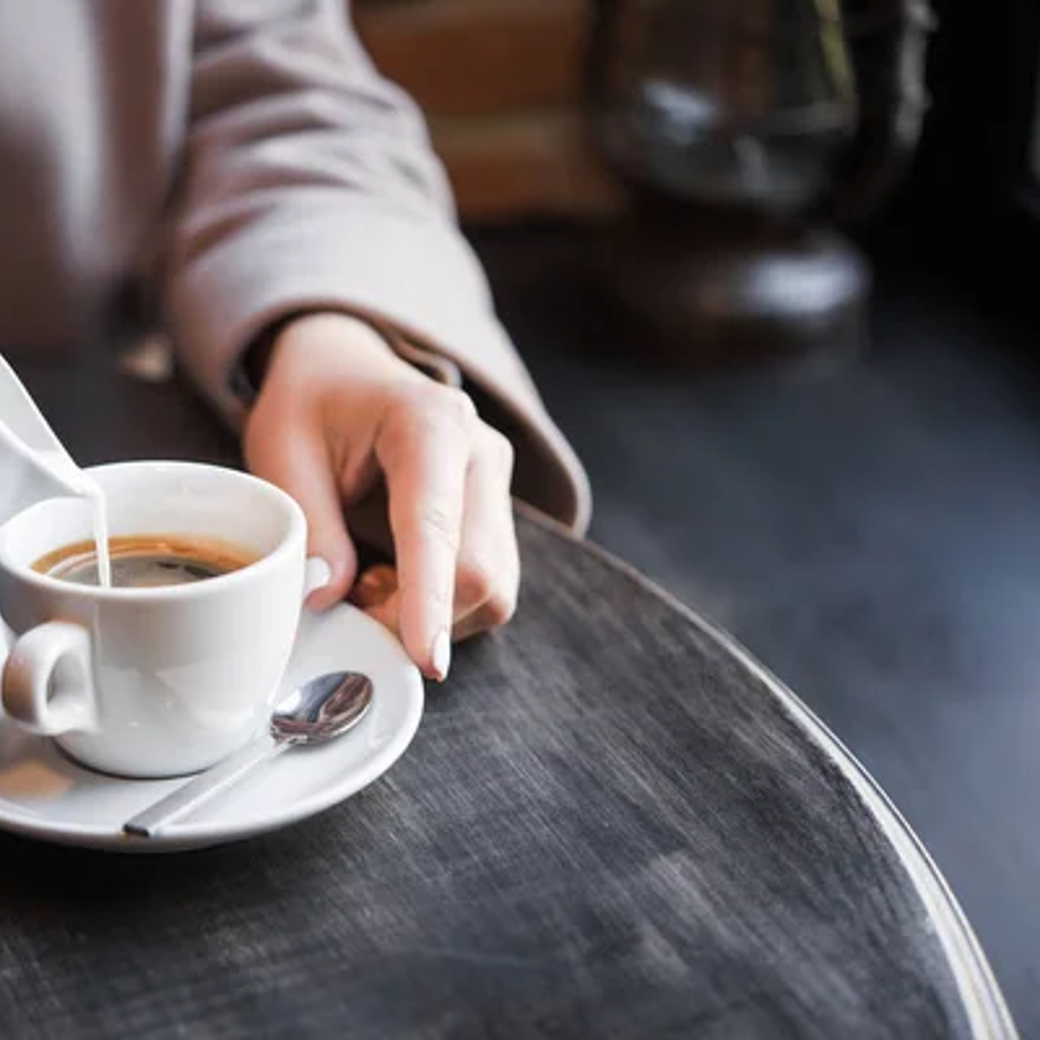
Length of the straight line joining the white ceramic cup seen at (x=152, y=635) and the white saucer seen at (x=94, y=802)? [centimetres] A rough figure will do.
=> 5 cm.
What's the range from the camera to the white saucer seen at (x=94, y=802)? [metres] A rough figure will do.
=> 0.71 m.
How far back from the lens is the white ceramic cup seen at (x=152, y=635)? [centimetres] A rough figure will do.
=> 71 cm.
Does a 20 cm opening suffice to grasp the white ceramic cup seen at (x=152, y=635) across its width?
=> Yes.
